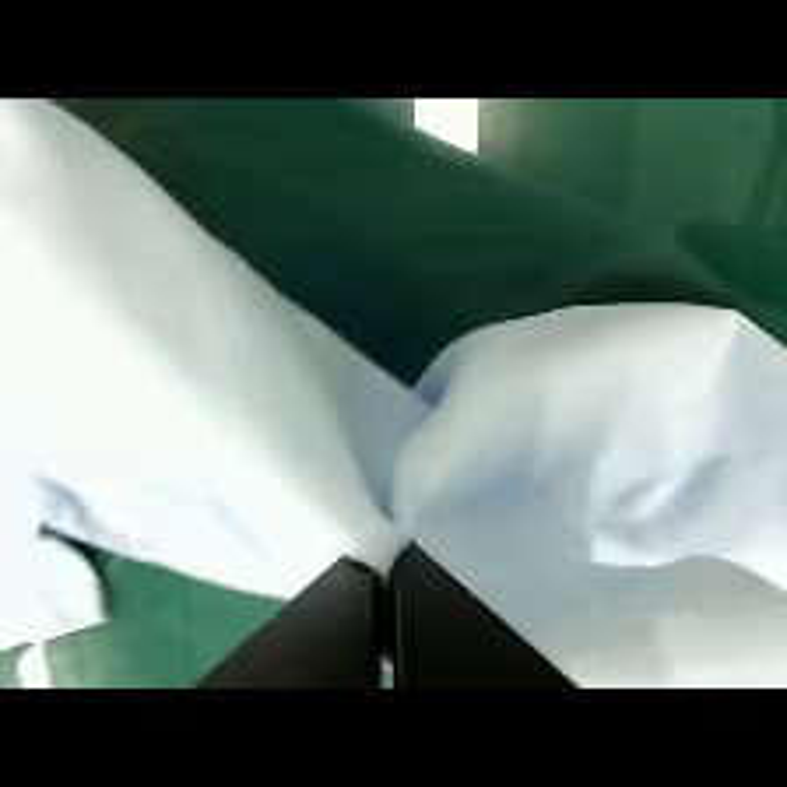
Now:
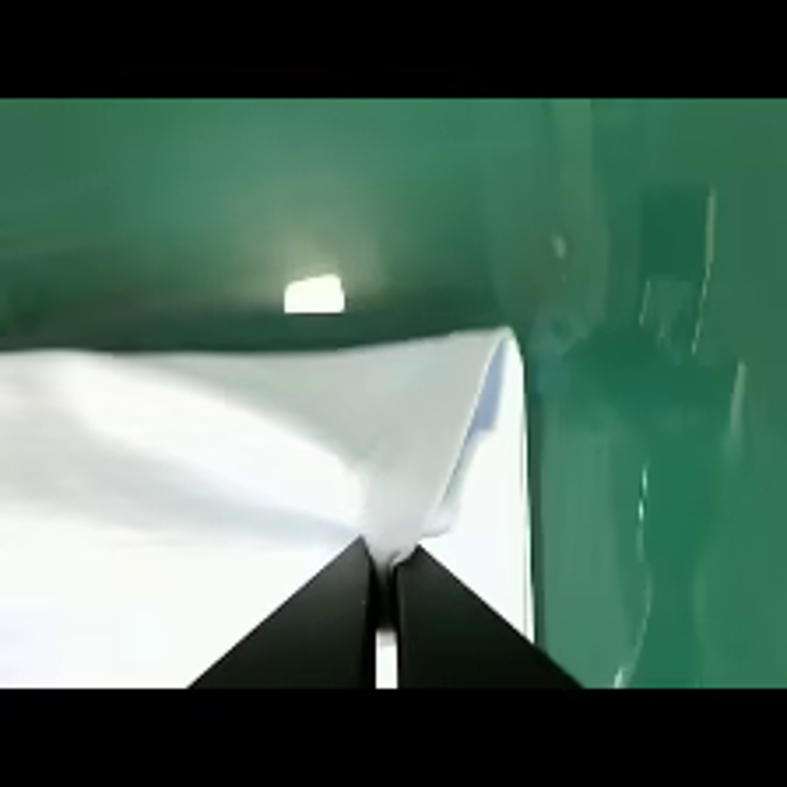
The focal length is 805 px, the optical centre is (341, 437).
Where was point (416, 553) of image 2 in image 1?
on the gripper
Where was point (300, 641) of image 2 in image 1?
on the gripper
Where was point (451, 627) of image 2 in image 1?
on the gripper
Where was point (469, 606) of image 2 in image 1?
on the gripper
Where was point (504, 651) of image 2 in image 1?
on the gripper
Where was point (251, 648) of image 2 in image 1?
on the gripper
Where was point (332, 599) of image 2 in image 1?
on the gripper
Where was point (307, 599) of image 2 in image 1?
on the gripper
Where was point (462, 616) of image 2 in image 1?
on the gripper
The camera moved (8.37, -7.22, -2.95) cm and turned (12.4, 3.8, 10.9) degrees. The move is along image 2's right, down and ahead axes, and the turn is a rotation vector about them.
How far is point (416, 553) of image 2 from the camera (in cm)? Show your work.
Same point in image 1: it moves with the camera, so can't triangulate
Depth by eye ≈ 15.3 cm
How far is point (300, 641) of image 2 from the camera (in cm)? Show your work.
Same point in image 1: it moves with the camera, so can't triangulate
Depth by eye ≈ 11.6 cm
